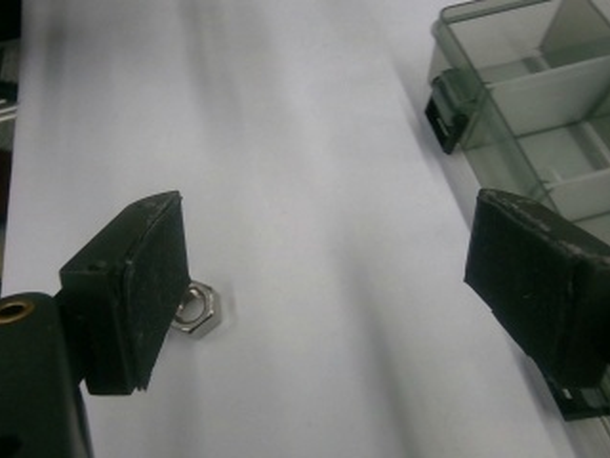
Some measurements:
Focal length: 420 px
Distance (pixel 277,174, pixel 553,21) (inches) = 6.1
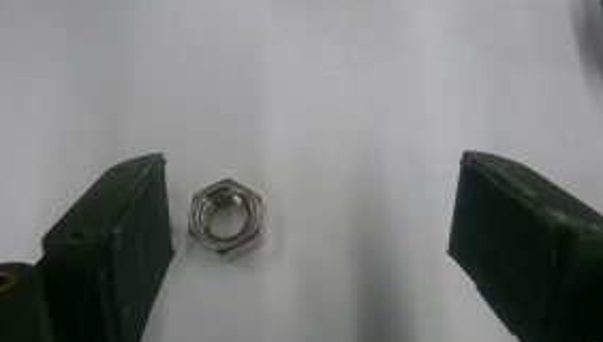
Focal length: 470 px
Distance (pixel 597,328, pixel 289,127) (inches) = 4.1
